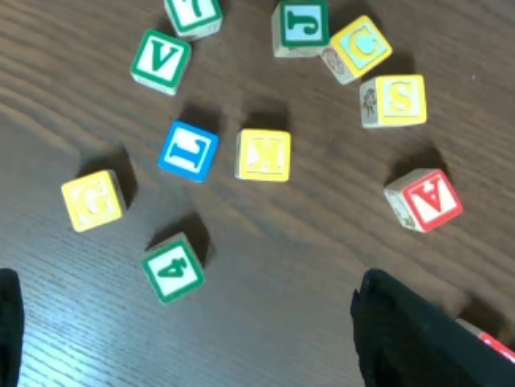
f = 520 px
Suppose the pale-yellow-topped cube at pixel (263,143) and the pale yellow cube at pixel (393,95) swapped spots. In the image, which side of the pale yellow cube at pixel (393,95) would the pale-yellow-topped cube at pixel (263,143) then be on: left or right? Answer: Right
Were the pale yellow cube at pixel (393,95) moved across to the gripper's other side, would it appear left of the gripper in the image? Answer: Yes
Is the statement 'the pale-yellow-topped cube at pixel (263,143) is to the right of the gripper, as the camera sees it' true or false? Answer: True
